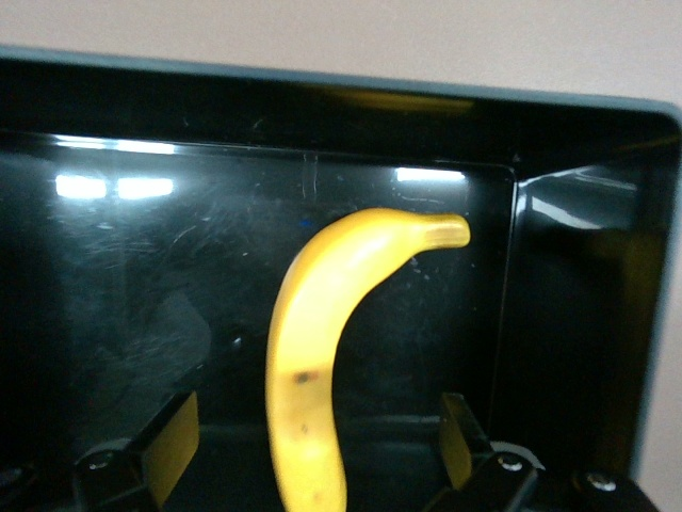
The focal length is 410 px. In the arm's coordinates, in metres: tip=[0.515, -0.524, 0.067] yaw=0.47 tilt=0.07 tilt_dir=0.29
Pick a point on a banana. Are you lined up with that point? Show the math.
Banana: pixel (309, 352)
Spot straight below the gripper: (317, 386)
Error right in the picture ~ -0.003 m
Error up in the picture ~ 0.017 m
Picture right, in the arm's axes = (cos(yaw), sin(yaw)) = (cos(0.47), sin(0.47)) = (0.892, 0.453)
Picture up, in the arm's axes = (-sin(yaw), cos(yaw)) = (-0.453, 0.892)
Move = error right * picture right + error up * picture up = -0.003 * (0.892, 0.453) + 0.017 * (-0.453, 0.892) = (-0.010, 0.014) m
Target = tip + move = (0.515, -0.524) + (-0.010, 0.014) = (0.505, -0.510) m
Length of the move = sqrt((-0.010)**2 + 0.014**2) = 0.017 m
Lined up (within 0.02 m)? 0.017 < 0.02, so yes
